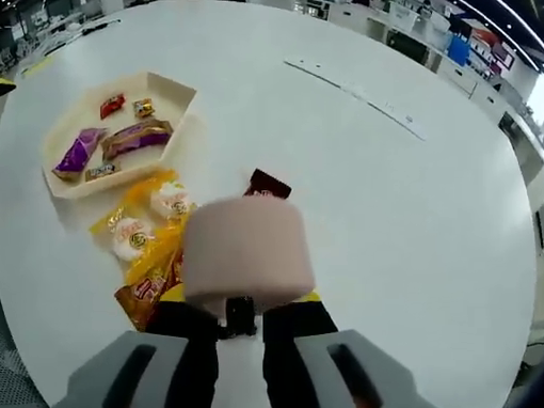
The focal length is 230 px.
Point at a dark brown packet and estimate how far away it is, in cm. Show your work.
Pixel: (268, 183)
Endpoints: (250, 181), (288, 195)
Apparent size = sqrt((288 - 250)^2 + (195 - 181)^2) = 40 px
Actual size ≈ 3.6 cm
Depth = focal length * actual size / apparent size = 230 * 3.6 / 40 = 20.7 cm
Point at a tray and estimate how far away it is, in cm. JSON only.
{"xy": [163, 92], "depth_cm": 28.0}
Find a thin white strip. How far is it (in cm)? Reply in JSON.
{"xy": [357, 99], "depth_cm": 32.2}
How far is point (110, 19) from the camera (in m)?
0.915
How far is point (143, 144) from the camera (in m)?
0.224
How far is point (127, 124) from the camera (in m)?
0.255
